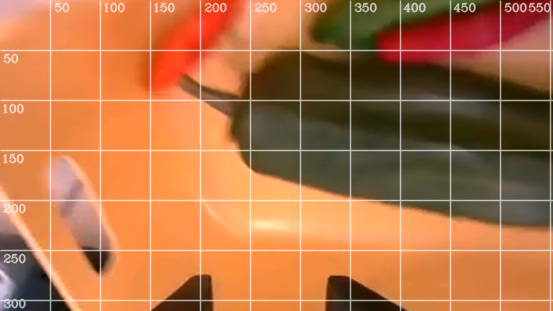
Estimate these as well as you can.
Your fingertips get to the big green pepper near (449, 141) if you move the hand 2 inches right, 1 inch up and 2 inches forward.
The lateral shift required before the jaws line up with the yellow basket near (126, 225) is 2 inches left.
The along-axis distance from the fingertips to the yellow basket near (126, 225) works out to 3 inches.
